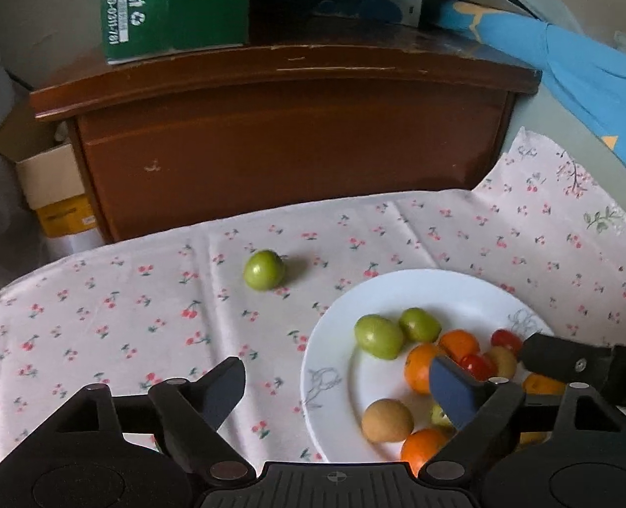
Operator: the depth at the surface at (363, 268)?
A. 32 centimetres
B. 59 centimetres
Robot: A
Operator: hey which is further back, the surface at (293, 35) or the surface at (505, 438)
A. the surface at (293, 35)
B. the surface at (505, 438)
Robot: A
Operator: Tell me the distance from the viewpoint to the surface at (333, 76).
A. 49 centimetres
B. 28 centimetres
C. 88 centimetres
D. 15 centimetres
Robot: B
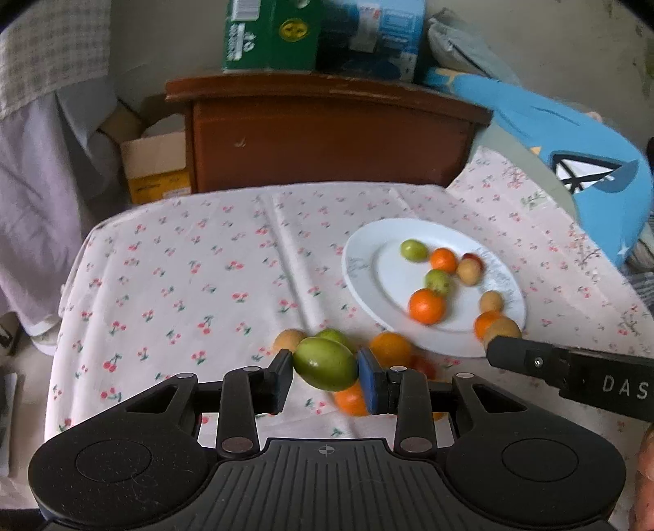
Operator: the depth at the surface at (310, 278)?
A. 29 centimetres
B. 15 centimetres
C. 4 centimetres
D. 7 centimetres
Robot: A
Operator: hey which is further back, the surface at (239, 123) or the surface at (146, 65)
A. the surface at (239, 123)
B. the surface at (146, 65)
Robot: B
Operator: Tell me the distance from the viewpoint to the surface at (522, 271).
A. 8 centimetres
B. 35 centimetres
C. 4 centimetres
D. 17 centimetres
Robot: B
